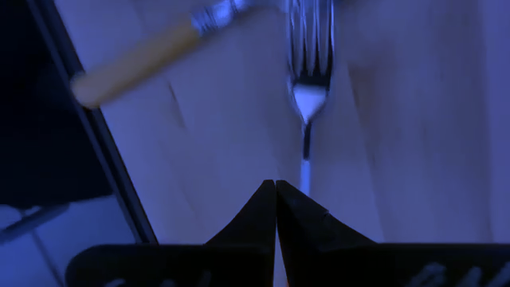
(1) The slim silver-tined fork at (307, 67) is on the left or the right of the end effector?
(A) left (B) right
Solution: B
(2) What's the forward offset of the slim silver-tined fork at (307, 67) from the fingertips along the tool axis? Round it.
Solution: 3 cm.
